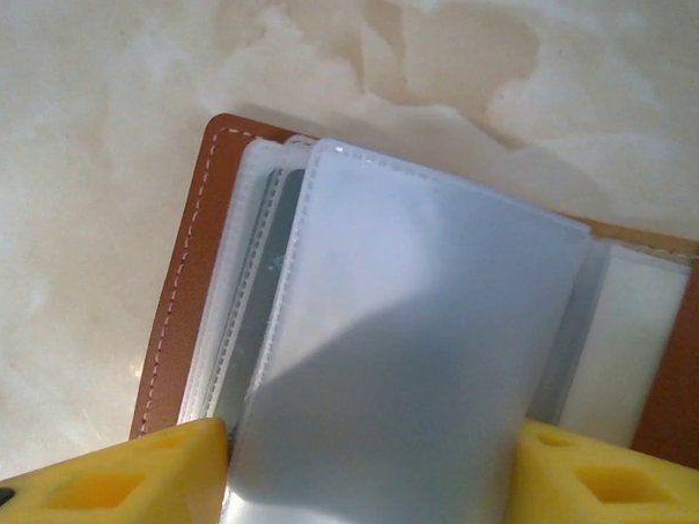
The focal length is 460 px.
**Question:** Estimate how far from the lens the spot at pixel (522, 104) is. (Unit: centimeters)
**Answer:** approx. 9.7cm

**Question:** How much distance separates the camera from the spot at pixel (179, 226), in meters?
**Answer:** approx. 0.107m

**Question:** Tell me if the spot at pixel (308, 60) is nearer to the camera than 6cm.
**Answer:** no

